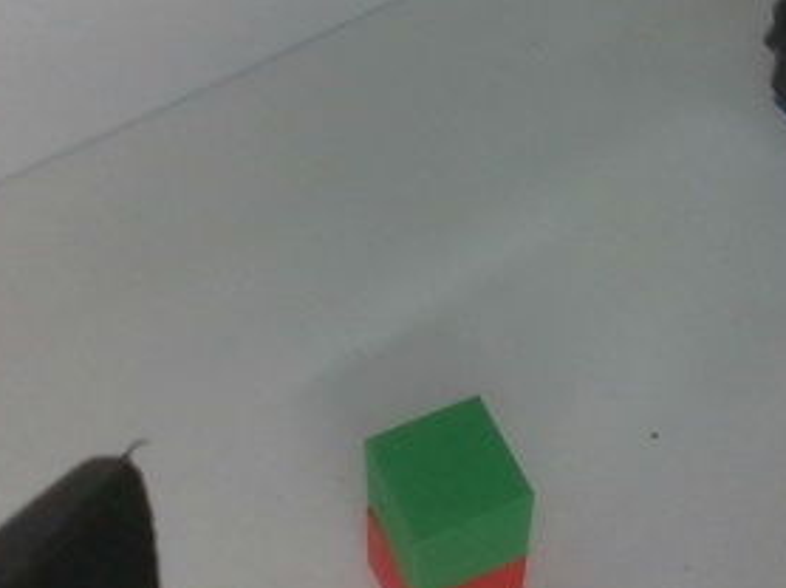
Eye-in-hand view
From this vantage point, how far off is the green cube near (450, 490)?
Looks like 0.484 metres.
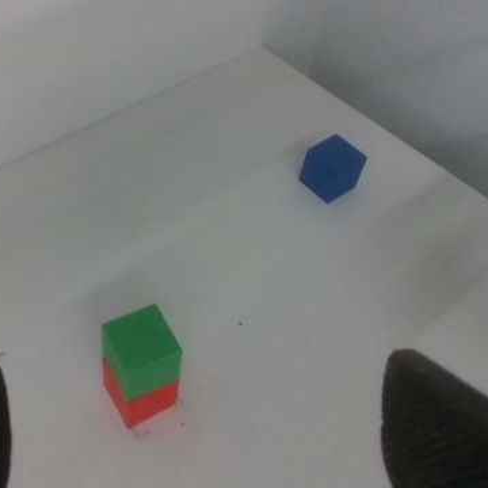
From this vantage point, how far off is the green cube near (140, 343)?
Looks like 0.487 metres.
